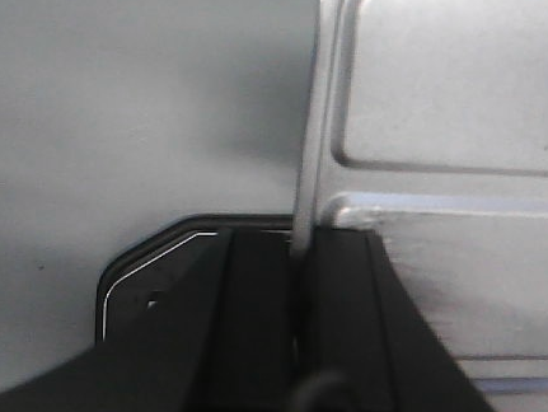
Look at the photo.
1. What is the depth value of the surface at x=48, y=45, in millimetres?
around 913 millimetres
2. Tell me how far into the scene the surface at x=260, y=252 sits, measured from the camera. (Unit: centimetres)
around 11.0 centimetres
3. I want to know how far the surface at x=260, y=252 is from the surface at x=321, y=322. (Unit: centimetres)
around 2.4 centimetres
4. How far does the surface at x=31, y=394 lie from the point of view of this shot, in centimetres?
around 6.4 centimetres
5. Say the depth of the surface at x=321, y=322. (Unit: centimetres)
around 8.9 centimetres
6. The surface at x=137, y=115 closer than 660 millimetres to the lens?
nope
